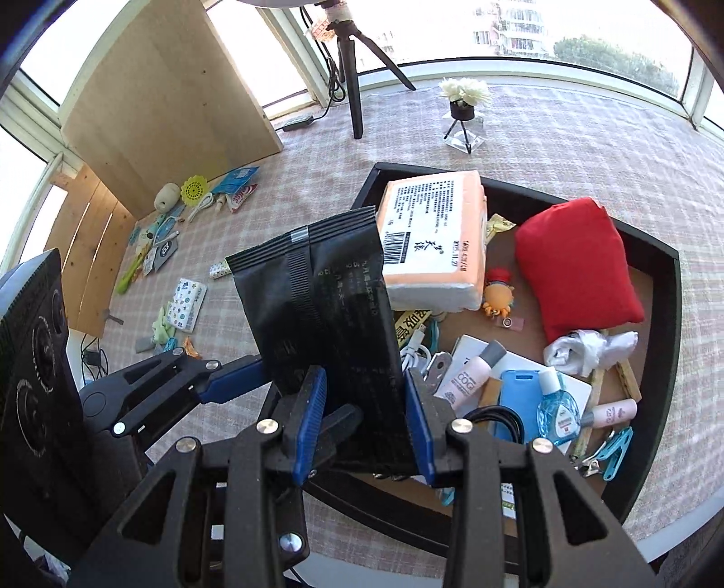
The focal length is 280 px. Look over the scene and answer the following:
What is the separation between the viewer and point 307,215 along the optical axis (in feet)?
1.146

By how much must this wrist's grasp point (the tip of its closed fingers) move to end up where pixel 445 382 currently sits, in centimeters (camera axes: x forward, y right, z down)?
(6.8, 6.1, 2.5)

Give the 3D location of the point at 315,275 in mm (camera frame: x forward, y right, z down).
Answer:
(107, -19, -10)

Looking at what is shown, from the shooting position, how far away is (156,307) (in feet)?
1.381

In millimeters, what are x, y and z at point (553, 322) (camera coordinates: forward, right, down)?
(196, 160, 18)

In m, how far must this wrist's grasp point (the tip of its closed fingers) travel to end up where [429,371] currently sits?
0.087

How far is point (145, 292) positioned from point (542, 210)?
2.223ft

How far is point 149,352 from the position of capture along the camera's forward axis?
39.0 centimetres

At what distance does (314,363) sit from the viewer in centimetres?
11.5

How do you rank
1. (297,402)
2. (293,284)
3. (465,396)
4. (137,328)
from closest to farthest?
(297,402)
(293,284)
(465,396)
(137,328)

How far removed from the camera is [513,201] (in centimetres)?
22.3

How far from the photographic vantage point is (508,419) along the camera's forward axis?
158 mm

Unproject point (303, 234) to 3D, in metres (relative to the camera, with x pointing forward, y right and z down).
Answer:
(0.107, -0.024, -0.027)

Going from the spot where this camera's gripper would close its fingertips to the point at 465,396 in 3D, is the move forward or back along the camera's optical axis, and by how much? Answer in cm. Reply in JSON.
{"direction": "forward", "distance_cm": 5.0}

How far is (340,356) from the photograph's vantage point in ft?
0.365

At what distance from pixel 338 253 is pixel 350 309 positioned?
0.86 inches

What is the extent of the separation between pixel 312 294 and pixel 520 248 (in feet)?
0.643

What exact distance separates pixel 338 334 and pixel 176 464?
0.076 meters

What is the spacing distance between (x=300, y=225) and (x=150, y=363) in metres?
0.285

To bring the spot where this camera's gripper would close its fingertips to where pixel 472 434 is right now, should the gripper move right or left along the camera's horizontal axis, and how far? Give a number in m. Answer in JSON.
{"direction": "right", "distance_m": 0.030}

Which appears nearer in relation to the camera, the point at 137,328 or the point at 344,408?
the point at 344,408

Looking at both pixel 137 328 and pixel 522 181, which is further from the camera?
pixel 137 328

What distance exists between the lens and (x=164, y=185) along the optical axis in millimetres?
489

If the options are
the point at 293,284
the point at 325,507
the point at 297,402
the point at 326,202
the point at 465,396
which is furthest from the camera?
the point at 326,202

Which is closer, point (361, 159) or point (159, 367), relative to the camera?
point (159, 367)

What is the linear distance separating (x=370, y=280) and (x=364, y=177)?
0.288m

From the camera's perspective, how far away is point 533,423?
15.7cm
